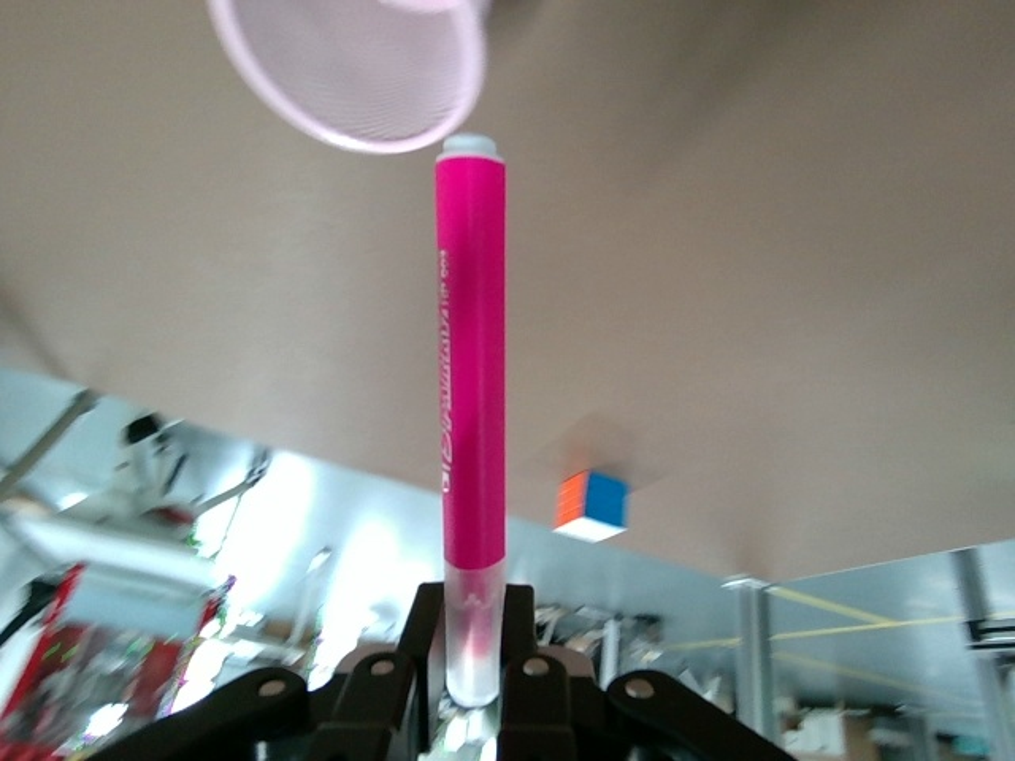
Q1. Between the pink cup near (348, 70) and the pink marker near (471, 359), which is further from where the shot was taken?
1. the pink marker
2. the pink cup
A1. 2

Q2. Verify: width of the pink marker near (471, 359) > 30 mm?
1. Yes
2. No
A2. 2

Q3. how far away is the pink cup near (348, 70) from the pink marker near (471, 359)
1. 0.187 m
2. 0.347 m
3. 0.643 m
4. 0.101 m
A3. 1

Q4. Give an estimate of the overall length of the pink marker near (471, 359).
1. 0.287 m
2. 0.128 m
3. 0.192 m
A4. 2

